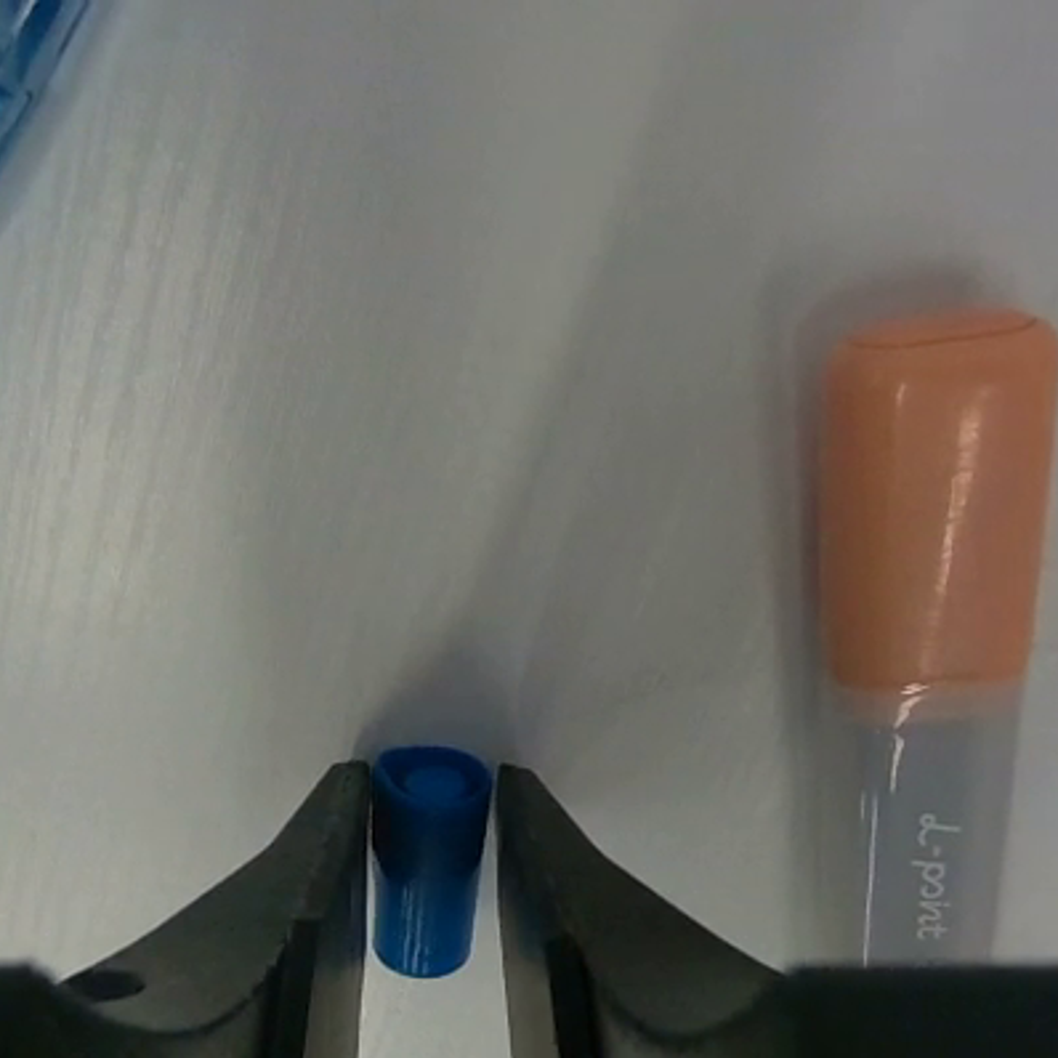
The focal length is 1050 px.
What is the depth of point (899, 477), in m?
0.112
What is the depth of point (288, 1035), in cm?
8.0
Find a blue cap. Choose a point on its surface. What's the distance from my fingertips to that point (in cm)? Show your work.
Where the fingertips would meet: at (431, 785), depth ≈ 14.9 cm
Blue cap: at (429, 790), depth ≈ 13.8 cm
Ahead = object depth − fingertip depth = 13.8 − 14.9 = -1.1 cm
Right of the fingertips ≈ 0.0 cm
Down from the fingertips ≈ -0.1 cm
Straight-line distance = √(ahead² + right² + down²) = √((-1.1)² + 0.0² + (-0.1)²) = 1.1 cm
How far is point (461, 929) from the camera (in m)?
0.147
